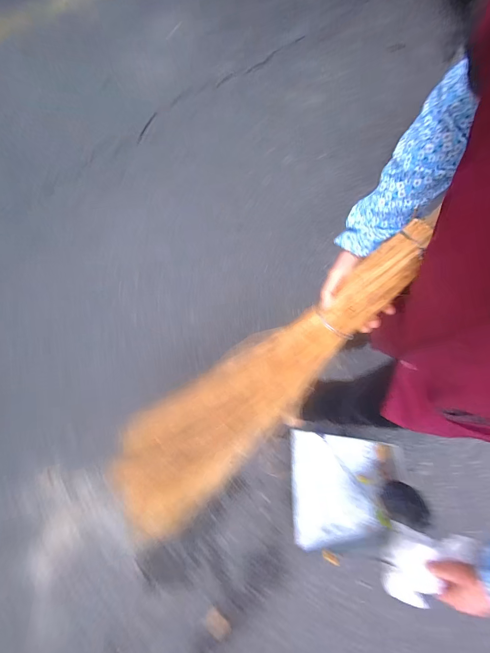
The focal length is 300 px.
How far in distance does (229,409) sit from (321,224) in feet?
3.666

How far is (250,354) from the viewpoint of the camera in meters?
0.578

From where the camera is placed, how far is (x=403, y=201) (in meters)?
0.414

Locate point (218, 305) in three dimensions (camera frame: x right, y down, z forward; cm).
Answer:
(-12.6, -10.1, 141.4)

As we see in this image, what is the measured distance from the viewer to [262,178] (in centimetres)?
150.5

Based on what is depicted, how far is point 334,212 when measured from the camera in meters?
1.422

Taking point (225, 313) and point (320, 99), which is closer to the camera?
point (225, 313)

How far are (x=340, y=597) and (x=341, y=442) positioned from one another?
0.578 meters

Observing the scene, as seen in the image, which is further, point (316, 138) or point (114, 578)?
point (316, 138)

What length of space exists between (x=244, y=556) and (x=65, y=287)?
1.430 meters

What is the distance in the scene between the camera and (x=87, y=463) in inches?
51.26

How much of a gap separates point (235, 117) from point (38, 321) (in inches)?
55.91

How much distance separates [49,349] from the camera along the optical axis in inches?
56.37

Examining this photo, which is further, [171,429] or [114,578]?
[114,578]

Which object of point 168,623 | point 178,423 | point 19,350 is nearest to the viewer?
point 178,423

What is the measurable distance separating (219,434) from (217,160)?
1.426 m

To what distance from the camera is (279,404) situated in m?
0.570

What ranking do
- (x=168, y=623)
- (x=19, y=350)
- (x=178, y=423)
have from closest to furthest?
(x=178, y=423)
(x=168, y=623)
(x=19, y=350)

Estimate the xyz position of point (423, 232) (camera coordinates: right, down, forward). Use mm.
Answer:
(227, -119, 379)

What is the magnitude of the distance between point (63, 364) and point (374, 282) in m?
1.485

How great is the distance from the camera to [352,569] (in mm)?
1057

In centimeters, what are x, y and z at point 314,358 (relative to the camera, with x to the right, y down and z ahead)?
(11.8, 5.4, 50.4)

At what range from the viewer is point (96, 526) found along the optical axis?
3.895 feet
